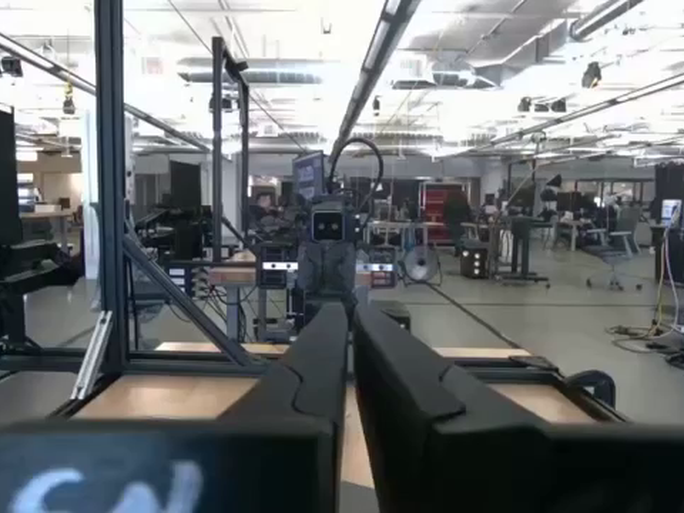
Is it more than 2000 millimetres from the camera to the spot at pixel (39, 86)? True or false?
true
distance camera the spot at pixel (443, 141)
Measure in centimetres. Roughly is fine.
I'd say 463 centimetres.
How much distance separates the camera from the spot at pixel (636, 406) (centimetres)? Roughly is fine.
Its depth is about 246 centimetres.
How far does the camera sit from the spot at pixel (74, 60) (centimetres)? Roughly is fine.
Roughly 373 centimetres.
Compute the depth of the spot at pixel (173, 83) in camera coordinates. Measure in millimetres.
Looks like 4052 millimetres.
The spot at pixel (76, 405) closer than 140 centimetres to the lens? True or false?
true
